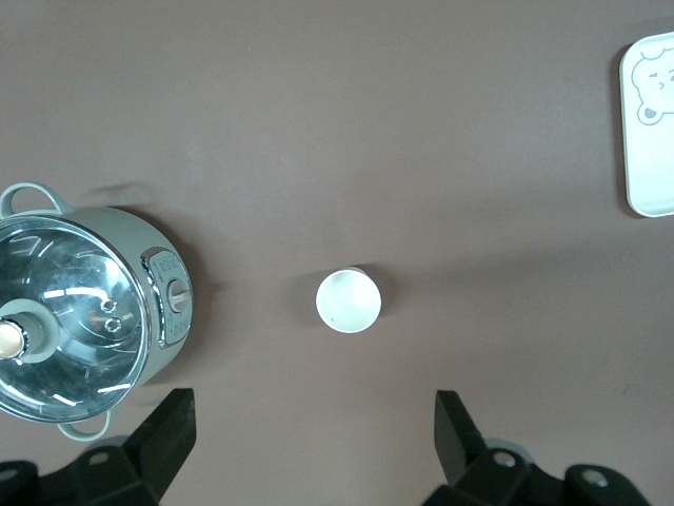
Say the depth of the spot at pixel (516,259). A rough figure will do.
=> 22 inches.
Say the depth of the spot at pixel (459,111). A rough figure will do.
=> 21 inches.
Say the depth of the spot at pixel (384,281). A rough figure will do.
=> 22 inches.
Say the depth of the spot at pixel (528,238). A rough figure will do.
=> 22 inches.
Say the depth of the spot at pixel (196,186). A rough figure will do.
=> 22 inches.
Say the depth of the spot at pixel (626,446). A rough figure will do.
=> 23 inches.
